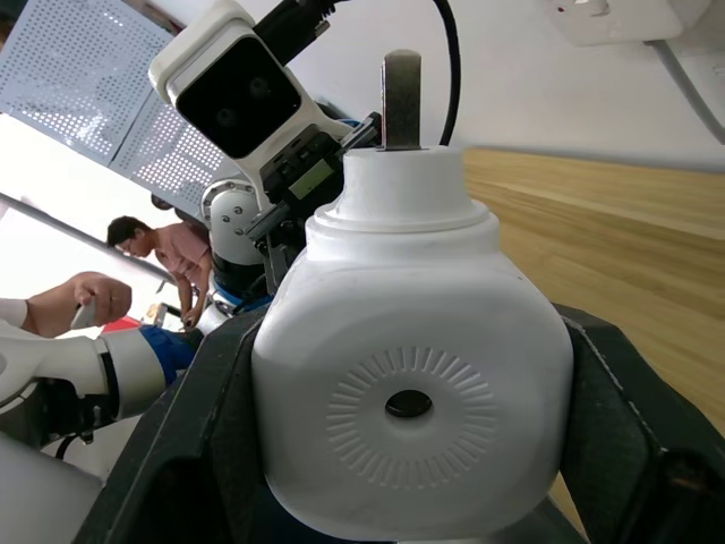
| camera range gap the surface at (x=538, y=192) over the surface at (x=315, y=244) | 19.3 in |
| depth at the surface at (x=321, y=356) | 2.8 in |
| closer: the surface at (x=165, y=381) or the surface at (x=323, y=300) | the surface at (x=323, y=300) |
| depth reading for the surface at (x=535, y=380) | 2.9 in |
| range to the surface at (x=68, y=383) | 11.6 in |
